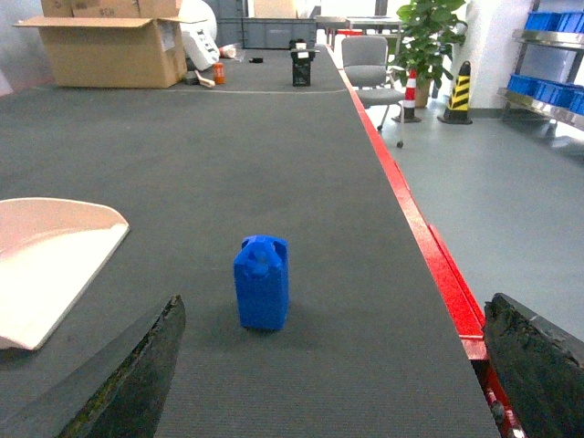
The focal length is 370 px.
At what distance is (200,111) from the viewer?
44.97 inches

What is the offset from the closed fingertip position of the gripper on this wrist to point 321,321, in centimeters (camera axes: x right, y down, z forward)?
(1.5, 7.8, 28.1)

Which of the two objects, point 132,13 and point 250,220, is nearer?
point 250,220

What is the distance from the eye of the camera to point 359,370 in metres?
0.331

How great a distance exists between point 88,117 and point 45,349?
937 mm

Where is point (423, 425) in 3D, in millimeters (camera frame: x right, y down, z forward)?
(100, 159, 288)

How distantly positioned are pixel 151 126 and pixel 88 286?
694 millimetres

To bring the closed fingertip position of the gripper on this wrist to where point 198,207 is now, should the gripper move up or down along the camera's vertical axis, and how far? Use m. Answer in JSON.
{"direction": "up", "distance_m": 0.053}

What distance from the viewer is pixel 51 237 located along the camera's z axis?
505 millimetres

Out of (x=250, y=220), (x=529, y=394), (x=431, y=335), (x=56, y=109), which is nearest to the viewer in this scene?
(x=529, y=394)

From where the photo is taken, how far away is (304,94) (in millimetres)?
1361

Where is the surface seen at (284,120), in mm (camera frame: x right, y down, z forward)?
(-42, -305, 1058)

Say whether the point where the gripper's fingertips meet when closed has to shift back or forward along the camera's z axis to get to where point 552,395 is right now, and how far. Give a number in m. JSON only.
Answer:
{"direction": "back", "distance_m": 0.027}

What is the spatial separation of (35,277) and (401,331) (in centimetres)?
43.1

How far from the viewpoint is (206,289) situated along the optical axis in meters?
0.425

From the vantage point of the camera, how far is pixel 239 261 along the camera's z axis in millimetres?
330

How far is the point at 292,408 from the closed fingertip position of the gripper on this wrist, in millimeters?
237

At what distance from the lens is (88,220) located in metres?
0.522

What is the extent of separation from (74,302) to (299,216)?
0.324 metres

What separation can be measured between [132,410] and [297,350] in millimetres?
289

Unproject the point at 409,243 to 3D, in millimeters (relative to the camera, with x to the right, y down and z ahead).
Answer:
(156, 24, 513)

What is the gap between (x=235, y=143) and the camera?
35.38 inches

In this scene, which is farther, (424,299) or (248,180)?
(248,180)

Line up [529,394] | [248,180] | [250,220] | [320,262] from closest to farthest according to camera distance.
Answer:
[529,394] → [320,262] → [250,220] → [248,180]

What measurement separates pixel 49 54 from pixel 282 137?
1.101 m

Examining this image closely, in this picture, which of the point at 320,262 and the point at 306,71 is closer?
the point at 320,262

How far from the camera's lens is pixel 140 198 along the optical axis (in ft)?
2.084
